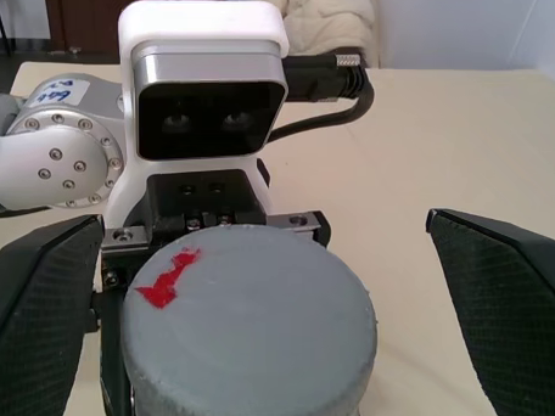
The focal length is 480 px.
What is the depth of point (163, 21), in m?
0.128
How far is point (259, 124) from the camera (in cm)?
15.3
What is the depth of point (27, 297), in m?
0.067
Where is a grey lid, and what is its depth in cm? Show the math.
Location: (251, 353)
Opposite edges: (123, 339), (376, 339)
Span in pixels = 376 - 123 = 253 px
Actual span ≈ 4.2 cm
Distance = focal length · actual span / span in pixels = 480 · 4.2 / 253 = 8.0 cm
